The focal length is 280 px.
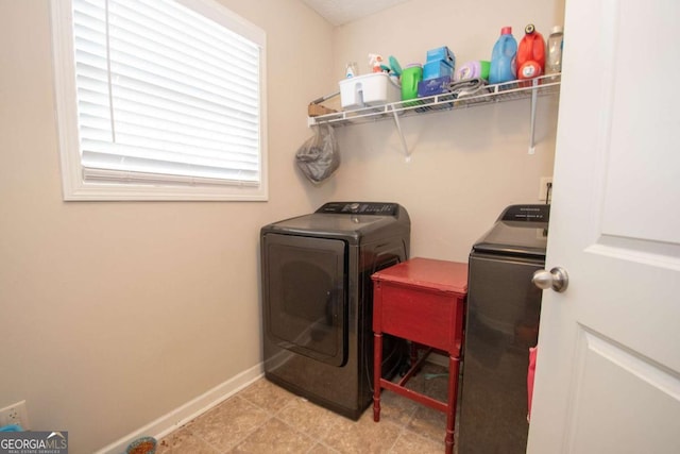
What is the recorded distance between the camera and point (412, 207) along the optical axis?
2.00m

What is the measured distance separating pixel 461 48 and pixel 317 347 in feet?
6.45

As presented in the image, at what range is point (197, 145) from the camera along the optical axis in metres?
1.48

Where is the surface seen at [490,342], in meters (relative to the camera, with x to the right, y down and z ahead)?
(0.56, 0.43, 1.05)

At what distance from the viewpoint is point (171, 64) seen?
135 cm

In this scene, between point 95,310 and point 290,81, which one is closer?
point 95,310

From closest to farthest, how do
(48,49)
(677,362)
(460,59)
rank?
(677,362)
(48,49)
(460,59)

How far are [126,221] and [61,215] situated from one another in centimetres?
21

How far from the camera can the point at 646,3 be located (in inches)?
20.1

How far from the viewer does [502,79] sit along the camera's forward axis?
55.9 inches

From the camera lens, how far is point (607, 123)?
22.9 inches

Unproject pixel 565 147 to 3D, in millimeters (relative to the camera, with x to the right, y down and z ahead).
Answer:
(529, -187, 667)

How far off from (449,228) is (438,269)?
1.37 ft

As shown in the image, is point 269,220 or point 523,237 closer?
point 523,237

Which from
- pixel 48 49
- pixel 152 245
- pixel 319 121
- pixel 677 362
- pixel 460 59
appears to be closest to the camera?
pixel 677 362

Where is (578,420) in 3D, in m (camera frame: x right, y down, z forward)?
(0.57, 0.46, 0.67)

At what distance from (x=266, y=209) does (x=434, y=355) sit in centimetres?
154

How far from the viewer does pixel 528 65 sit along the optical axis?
132cm

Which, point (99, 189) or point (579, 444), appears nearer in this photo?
point (579, 444)

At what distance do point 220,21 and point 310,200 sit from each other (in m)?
1.19

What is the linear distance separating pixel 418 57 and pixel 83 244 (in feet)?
6.87

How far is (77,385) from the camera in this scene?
1.13 metres

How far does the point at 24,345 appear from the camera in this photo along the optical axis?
1012 millimetres
